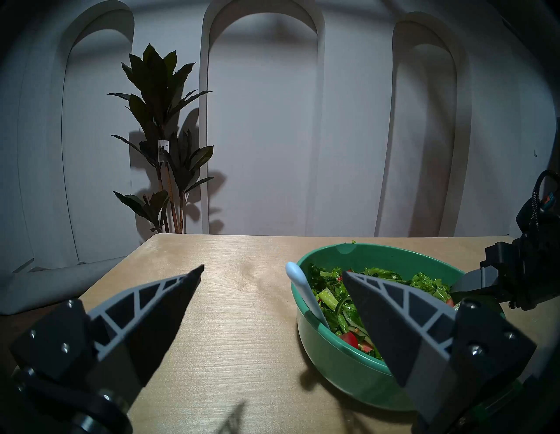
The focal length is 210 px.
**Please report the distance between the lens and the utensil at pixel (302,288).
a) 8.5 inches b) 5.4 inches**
b) 5.4 inches

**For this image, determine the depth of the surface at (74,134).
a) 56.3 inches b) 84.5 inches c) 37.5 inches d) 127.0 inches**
a) 56.3 inches

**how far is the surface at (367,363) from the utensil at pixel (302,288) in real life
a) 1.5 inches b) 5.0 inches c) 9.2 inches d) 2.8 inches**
d) 2.8 inches

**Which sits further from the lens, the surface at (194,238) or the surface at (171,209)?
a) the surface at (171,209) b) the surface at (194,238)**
a) the surface at (171,209)

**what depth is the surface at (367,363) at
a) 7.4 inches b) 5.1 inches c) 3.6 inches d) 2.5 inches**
b) 5.1 inches

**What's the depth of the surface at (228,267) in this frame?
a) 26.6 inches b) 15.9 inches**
b) 15.9 inches

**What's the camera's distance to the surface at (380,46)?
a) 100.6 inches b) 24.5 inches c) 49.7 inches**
c) 49.7 inches

